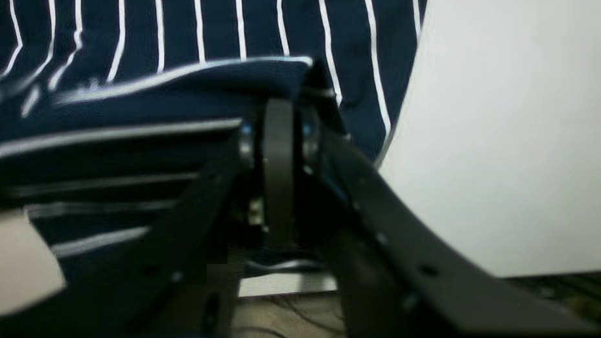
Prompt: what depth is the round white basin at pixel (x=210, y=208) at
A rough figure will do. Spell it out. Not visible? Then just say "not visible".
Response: not visible

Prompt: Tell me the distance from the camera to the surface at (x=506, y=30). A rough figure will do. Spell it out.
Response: Twenty centimetres.

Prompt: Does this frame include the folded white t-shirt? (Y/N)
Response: N.

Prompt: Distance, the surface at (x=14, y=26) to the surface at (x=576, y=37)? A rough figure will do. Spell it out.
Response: Thirty-four centimetres.

